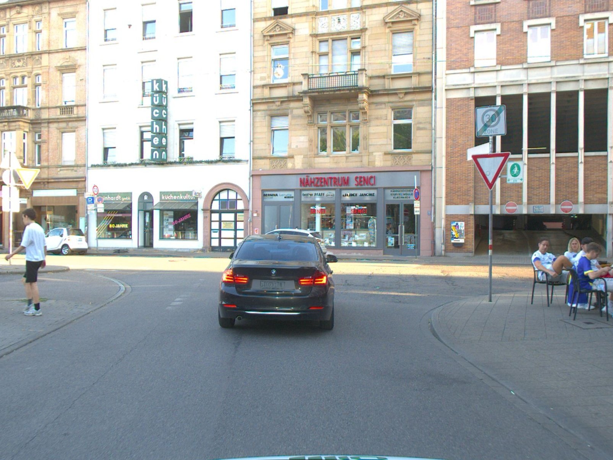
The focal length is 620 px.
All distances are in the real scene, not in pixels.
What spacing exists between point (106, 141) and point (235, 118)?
9.39 metres

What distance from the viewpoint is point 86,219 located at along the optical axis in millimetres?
40477

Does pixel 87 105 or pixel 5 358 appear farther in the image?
pixel 87 105

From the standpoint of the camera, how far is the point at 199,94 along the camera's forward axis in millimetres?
37761

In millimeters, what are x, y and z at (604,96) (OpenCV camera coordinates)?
(15675, -6711, 32478)

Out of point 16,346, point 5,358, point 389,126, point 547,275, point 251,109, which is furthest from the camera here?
point 251,109

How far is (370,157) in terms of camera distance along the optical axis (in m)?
34.2

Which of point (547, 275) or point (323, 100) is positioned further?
point (323, 100)

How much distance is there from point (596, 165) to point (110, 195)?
28487 mm

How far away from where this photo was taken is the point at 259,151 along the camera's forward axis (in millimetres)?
36437

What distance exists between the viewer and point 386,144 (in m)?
33.9

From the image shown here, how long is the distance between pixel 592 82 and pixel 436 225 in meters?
10.1

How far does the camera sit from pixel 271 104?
36156mm

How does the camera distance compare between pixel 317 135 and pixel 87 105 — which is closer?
pixel 317 135

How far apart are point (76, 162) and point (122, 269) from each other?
66.8ft

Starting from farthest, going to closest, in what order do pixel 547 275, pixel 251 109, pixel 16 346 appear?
pixel 251 109, pixel 547 275, pixel 16 346

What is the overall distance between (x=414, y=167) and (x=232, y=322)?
25305mm

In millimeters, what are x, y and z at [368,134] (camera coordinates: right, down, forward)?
(3455, -5016, 34203)

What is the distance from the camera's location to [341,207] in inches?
1499

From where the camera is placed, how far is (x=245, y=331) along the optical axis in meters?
9.37

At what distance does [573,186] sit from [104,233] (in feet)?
93.4

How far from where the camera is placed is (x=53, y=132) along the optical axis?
41.5 metres

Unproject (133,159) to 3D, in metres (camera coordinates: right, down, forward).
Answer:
(-11.00, -4.28, 39.30)
